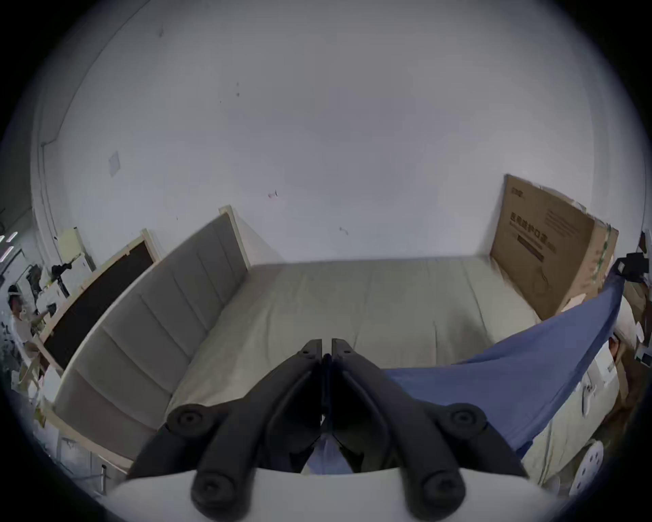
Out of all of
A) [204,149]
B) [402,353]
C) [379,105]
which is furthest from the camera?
[204,149]

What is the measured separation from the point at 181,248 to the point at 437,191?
1137 mm

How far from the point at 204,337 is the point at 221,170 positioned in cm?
80.2

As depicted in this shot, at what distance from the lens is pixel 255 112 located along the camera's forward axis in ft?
2.196

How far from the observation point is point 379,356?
0.542m

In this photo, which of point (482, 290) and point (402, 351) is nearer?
point (402, 351)

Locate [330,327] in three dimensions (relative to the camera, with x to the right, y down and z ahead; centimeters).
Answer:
(1.4, 23.4, 67.0)

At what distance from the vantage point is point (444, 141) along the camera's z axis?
655mm

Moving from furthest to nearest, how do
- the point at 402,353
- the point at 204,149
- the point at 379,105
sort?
the point at 204,149 > the point at 379,105 > the point at 402,353

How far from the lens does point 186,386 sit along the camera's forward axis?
465 mm

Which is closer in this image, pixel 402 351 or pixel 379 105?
pixel 402 351

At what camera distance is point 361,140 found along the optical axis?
2.349ft

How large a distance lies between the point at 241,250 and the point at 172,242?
0.640m

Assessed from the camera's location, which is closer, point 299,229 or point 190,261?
point 190,261

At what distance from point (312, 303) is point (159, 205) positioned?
1223 mm

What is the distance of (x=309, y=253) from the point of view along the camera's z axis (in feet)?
3.453

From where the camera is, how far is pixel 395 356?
1.742ft

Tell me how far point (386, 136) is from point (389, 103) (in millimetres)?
156

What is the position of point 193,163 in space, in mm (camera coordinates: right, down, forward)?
(-729, -537, 808)

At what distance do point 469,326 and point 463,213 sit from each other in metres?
0.585

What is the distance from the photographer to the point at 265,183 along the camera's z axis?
2.819 feet

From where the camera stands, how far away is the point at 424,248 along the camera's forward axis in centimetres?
95.8

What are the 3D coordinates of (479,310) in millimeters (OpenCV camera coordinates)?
(616, 197, 604)
